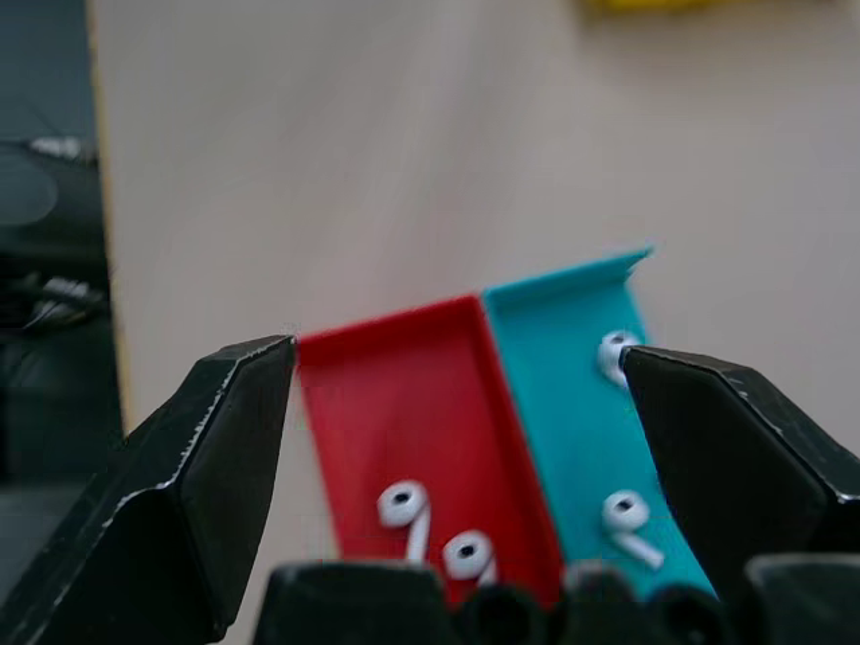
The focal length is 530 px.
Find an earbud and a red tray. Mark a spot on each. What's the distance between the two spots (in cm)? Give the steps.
Earbud: at (405, 503), depth ≈ 18.4 cm
Red tray: at (407, 399), depth ≈ 19.7 cm
Difference in the image plane ≈ 3.4 cm
Depth difference = 19.7 - 18.4 = 1.3 cm
Distance = √(difference in the image plane² + depth difference²) = √(3.4² + 1.3²) = 3.6 cm
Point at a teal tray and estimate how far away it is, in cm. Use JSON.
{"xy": [593, 301], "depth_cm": 21.0}
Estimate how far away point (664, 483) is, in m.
0.089
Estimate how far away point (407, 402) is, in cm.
19.7
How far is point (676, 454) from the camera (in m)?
0.085
